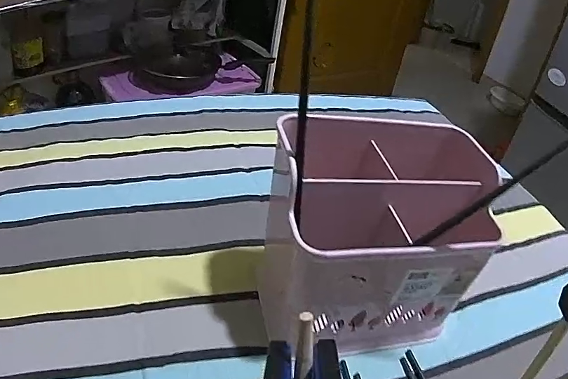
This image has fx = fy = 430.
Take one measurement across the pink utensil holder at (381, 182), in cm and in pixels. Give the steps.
True span: about 16.7 cm
Edge pixels: (372, 348), (390, 120)
Span in the image = sqrt((390 - 372)^2 + (348 - 120)^2) = 229 px
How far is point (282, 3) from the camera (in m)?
1.337
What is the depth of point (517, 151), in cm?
122.4
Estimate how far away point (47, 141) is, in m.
0.443
